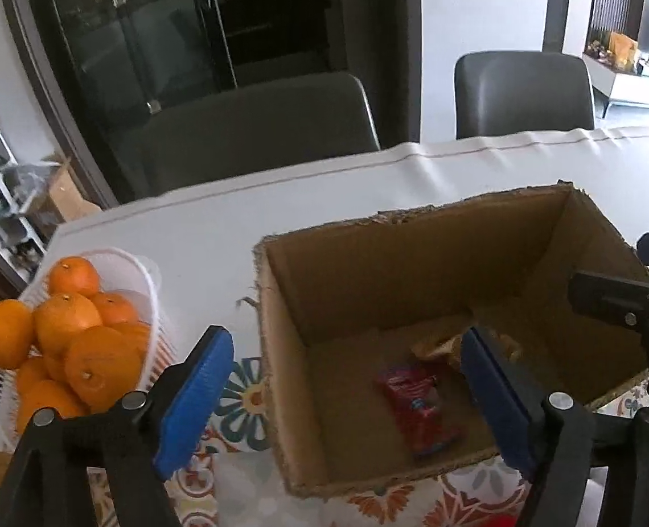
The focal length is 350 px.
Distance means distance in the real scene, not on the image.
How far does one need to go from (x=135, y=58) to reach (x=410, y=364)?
1.45 metres

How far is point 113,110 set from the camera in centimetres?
121.2

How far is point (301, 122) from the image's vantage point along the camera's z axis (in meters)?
0.49

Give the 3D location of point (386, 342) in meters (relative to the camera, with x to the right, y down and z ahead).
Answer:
(0.055, 0.072, 0.308)

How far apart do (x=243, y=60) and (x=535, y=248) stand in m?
1.54

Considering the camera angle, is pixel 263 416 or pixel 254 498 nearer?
pixel 254 498

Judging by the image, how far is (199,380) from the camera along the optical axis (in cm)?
9.4

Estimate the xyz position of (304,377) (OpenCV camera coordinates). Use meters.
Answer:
(-0.016, 0.088, 0.260)

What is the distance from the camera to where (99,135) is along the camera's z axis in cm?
128.5

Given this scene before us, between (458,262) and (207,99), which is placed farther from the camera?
(207,99)

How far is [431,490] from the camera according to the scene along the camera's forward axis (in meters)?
0.23

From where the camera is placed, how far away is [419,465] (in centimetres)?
23.8

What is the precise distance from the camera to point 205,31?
3.415 ft

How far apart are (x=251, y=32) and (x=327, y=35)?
0.34 metres

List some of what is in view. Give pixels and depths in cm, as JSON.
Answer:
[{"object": "open cardboard box", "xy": [351, 272], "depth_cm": 24.1}, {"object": "red snack packet", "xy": [422, 406], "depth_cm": 24.3}]

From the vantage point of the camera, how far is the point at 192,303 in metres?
0.38

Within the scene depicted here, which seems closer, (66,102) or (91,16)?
(91,16)

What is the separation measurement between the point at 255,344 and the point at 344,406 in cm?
11.0
